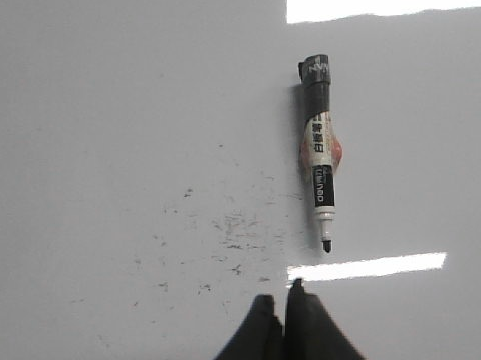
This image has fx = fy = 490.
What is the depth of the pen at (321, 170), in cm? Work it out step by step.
True span ≈ 13.2 cm
Edge pixels: (318, 54), (323, 245)
Span in the image = √((323 - 318)² + (245 - 54)²) = 191 px
Distance = focal length · true span / span in the image = 490 · 13.2 / 191 = 33.9 cm
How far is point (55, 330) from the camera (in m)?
0.326
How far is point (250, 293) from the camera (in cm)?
33.9
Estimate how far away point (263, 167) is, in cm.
35.6
